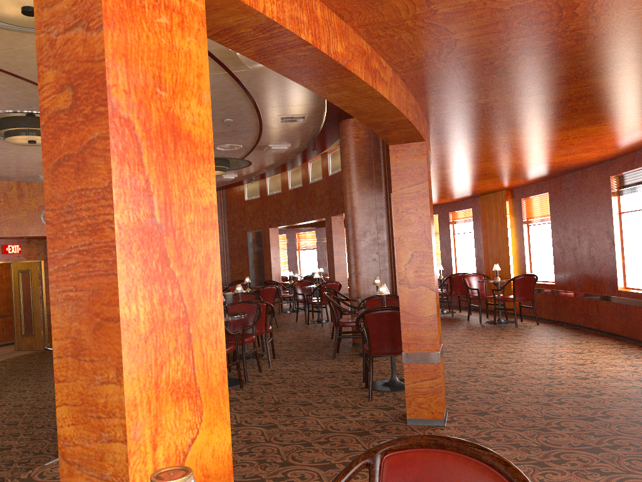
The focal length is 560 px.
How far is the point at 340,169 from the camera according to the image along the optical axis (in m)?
10.4

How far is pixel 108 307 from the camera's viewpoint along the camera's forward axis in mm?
1258

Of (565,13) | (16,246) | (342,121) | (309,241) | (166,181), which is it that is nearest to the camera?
(166,181)

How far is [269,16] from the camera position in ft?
5.95

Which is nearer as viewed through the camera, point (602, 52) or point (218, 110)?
point (602, 52)

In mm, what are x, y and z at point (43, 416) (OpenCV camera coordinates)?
(-3274, 1977, 6561)

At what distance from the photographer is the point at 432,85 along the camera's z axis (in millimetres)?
3346

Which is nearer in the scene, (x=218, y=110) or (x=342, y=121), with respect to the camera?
(x=218, y=110)

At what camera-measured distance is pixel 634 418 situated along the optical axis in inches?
153

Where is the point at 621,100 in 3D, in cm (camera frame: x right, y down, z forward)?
(215, -106, 398)

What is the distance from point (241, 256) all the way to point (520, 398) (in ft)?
34.9

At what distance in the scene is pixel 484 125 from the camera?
14.8 feet

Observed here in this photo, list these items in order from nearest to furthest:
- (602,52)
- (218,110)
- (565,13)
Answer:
(565,13) < (602,52) < (218,110)

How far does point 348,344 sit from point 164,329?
676 centimetres

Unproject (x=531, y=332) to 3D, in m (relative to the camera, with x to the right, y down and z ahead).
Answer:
(3.01, 1.20, 7.93)

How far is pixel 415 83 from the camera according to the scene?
10.8 feet

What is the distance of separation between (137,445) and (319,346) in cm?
672

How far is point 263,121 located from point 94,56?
21.8ft

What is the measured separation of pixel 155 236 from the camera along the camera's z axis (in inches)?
52.7

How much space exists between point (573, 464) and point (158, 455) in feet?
8.86

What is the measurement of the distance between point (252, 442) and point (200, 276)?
2.76 m

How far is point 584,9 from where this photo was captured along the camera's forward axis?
94.0 inches

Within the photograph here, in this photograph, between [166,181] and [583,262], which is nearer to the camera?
[166,181]
